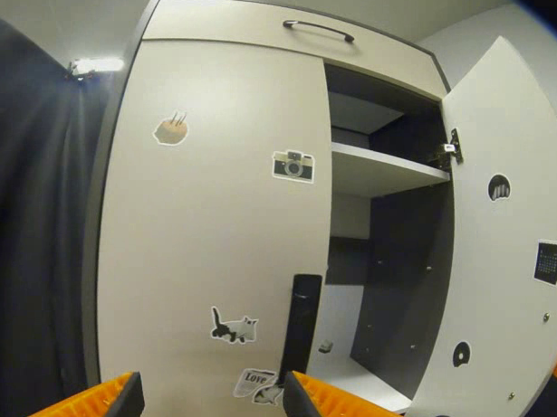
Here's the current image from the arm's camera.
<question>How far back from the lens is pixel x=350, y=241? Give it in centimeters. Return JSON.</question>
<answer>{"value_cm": 66.0}</answer>
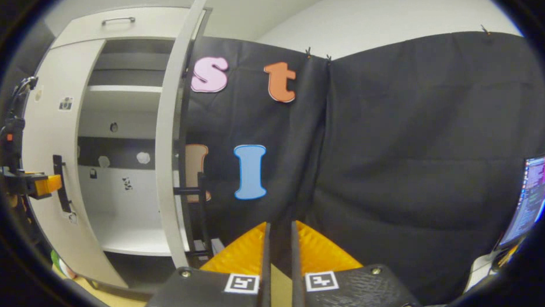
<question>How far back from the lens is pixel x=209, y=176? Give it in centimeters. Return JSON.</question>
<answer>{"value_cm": 94.9}</answer>
